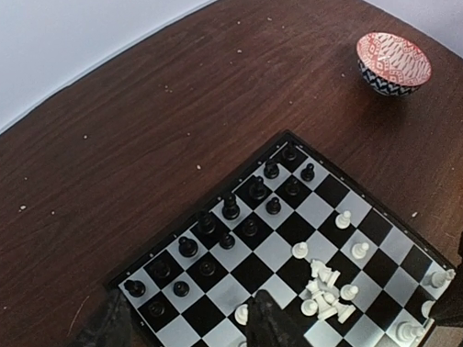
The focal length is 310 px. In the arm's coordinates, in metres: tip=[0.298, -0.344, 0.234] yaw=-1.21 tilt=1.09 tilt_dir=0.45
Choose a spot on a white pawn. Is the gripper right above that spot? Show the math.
White pawn: at (344, 218)
Spot straight below the gripper: (222, 332)
Gap right in the image ~ 0.128 m
Gap up in the image ~ 0.098 m
Image right, in the arm's axes = (cos(yaw), sin(yaw)) = (cos(-1.21), sin(-1.21)) = (0.353, -0.936)
Image up, in the arm's axes = (-sin(yaw), cos(yaw)) = (0.936, 0.353)
Move = gap right * image right + gap up * image up = 0.128 * (0.353, -0.936) + 0.098 * (0.936, 0.353) = (0.137, -0.085) m
New position = tip + move = (0.298, -0.344) + (0.137, -0.085) = (0.435, -0.429) m
Length of the move = sqrt(0.137**2 + (-0.085)**2) = 0.161 m
Lined up (within 0.02 m)? 0.161 >= 0.02, so no
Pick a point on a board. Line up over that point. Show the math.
Board: at (197, 324)
Spot straight below the gripper: (222, 332)
Gap right in the image ~ -0.024 m
Gap up in the image ~ 0.009 m
Image right, in the arm's axes = (cos(yaw), sin(yaw)) = (cos(-1.21), sin(-1.21)) = (0.353, -0.936)
Image up, in the arm's axes = (-sin(yaw), cos(yaw)) = (0.936, 0.353)
Move = gap right * image right + gap up * image up = -0.024 * (0.353, -0.936) + 0.009 * (0.936, 0.353) = (0.000, 0.026) m
New position = tip + move = (0.298, -0.344) + (0.000, 0.026) = (0.298, -0.318) m
Length of the move = sqrt(0.000**2 + 0.026**2) = 0.026 m
Lined up to begin with (within 0.02 m)? 0.026 >= 0.02, so no
